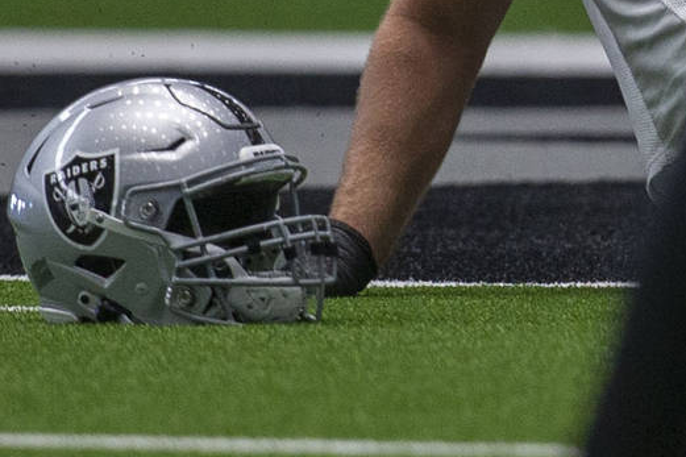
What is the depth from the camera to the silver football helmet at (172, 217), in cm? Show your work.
Edge pixels: (8, 217), (328, 219)
Real span parallel to the image plane ≈ 32.3 cm
Span in the image = √((328 − 8)² + (219 − 217)²) = 320 px
Focal length ≈ 19090 px
Distance from the camera = focal length × real span ÷ span in the image = 19090 × 32.3 ÷ 320 = 1926.9 cm
